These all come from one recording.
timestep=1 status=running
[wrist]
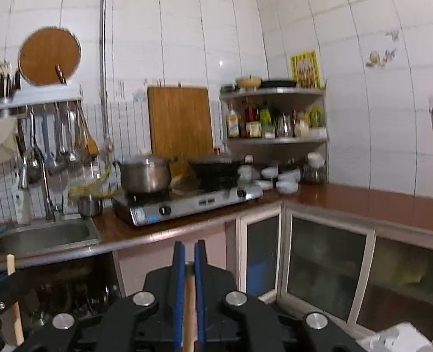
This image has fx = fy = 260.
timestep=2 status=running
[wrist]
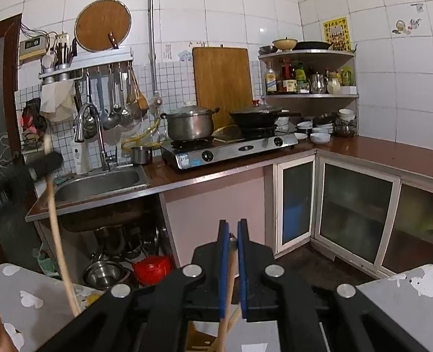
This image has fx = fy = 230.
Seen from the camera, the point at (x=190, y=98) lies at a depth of 148.6 centimeters.
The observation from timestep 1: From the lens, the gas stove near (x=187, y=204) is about 115.4 centimeters away.
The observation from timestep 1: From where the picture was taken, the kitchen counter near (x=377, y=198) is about 127.8 centimeters away.
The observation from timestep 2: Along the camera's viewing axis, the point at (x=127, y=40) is 121.0 centimeters out.
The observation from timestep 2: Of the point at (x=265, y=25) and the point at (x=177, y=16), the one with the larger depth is the point at (x=265, y=25).
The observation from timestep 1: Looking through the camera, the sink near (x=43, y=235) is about 95.1 centimeters away.
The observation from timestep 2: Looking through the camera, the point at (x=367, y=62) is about 127.5 centimeters away.
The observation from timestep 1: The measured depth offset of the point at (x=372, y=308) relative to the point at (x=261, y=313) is 92.7 centimeters.
